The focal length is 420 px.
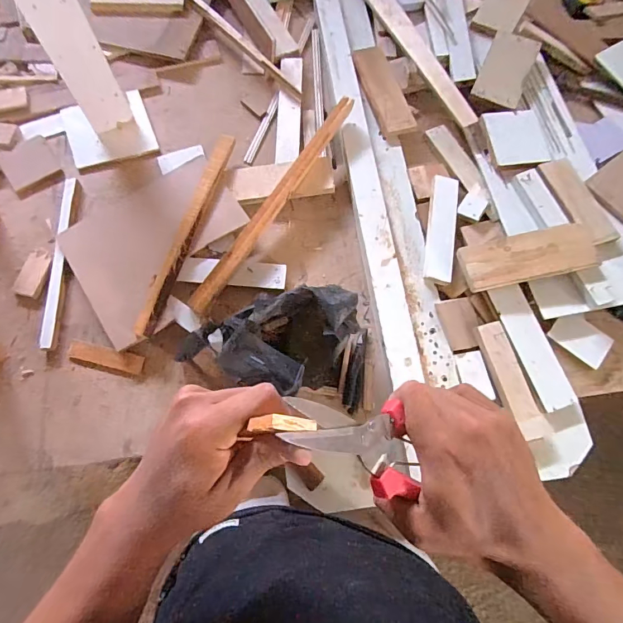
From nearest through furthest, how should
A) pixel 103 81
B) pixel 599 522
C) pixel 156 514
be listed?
pixel 156 514 < pixel 103 81 < pixel 599 522

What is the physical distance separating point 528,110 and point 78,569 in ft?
3.355

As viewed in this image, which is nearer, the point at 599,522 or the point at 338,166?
the point at 338,166

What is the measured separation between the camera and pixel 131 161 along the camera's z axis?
83.5cm

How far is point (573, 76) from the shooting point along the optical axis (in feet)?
3.022

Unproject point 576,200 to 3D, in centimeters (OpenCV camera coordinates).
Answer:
(48.7, -20.5, 77.4)

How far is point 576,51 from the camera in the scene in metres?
0.941

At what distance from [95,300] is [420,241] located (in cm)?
58.1

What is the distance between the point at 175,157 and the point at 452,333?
61.6 cm

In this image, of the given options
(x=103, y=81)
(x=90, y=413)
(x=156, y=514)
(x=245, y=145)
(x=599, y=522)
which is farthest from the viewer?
(x=599, y=522)

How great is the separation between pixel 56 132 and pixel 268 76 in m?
0.450

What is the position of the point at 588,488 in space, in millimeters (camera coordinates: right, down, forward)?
(998, 640, 1522)

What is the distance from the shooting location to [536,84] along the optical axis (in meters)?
0.890

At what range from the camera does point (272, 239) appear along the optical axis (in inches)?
30.72

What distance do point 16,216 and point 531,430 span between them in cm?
98.1

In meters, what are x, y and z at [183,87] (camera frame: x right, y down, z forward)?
(-0.275, -0.483, 0.910)

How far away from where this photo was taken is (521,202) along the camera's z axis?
0.790 meters

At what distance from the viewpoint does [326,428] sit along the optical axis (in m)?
0.254

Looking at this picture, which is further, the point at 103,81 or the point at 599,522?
the point at 599,522

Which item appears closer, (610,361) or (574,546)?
(574,546)

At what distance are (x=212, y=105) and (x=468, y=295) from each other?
652 mm

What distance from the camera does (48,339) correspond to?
0.695m

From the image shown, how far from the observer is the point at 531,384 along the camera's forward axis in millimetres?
688
